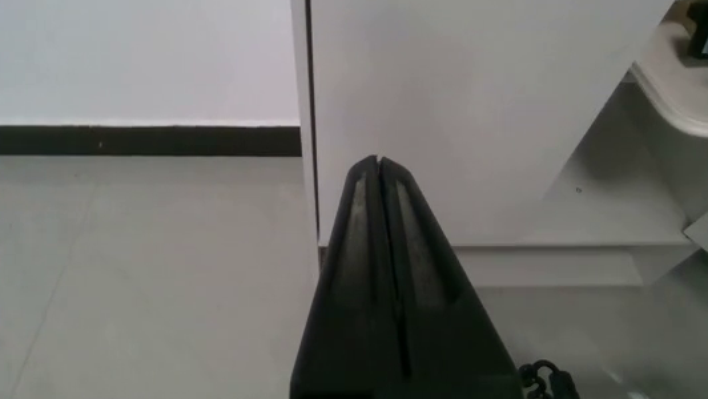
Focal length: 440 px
- Does pixel (680,386) lie beyond 0.3 m of the camera? Answer in JSON.
- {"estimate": true}
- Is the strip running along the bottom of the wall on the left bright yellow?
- No, the strip along the bottom of the wall is black.
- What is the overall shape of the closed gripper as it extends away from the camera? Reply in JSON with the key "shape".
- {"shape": "tapered, narrowing toward the tip"}
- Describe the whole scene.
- The camera looks past a gripper toward a pale floor and a plain white wall. A white piece of furniture with a flat panel and an open lower space stands on the right. A small dark object with looped or beaded parts is partly visible near the bottom edge.
- Any idea how far the spot at (696,99) is from pixel (148,238)? Use metres. Answer in JSON.
- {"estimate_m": 0.630}
- Give me the range from the camera to the spot at (696,99). Use metres. Answer in JSON.
- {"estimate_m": 0.325}
- At what distance from the camera does pixel (148,238) appear? Use metres. Answer in JSON.
- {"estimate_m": 0.605}
